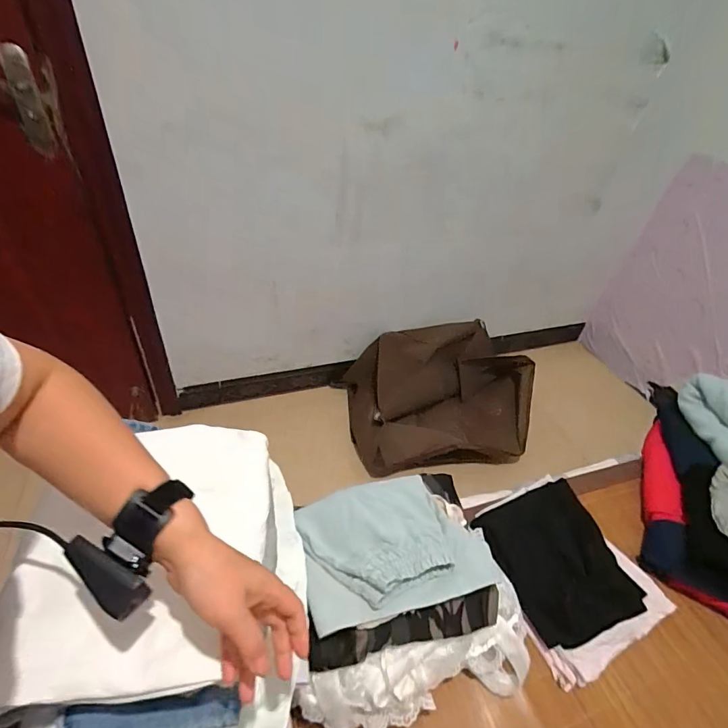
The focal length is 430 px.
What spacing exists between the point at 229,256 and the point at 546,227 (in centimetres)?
120.3

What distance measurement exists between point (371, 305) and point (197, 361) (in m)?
0.643

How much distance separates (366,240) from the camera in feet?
4.135

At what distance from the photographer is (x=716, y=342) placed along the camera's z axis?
1605 mm

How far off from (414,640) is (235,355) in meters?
1.143

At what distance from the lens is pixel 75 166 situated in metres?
0.993

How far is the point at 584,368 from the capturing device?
1963 millimetres

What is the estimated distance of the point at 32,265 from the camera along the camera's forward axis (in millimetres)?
1067

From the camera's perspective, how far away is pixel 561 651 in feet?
2.292

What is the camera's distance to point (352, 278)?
1.371 metres

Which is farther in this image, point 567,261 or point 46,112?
point 567,261

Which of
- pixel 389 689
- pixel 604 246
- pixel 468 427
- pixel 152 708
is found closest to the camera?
pixel 152 708

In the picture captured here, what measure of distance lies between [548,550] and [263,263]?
1.063 m

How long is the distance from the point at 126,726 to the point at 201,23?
941 millimetres

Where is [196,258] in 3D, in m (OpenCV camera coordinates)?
(-0.504, -0.319, 1.289)

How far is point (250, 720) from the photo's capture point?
1.417ft

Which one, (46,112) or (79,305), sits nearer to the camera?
(46,112)

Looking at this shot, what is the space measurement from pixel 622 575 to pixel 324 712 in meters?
0.572

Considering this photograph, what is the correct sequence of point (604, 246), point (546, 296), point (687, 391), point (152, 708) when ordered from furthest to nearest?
point (546, 296)
point (604, 246)
point (687, 391)
point (152, 708)

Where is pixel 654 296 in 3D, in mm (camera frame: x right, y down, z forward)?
(1187, -277, 1745)

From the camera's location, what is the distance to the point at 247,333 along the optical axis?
4.860 ft

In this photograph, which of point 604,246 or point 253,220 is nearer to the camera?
point 253,220

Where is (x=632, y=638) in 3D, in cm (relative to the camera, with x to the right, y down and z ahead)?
(45.9, 46.9, 73.1)
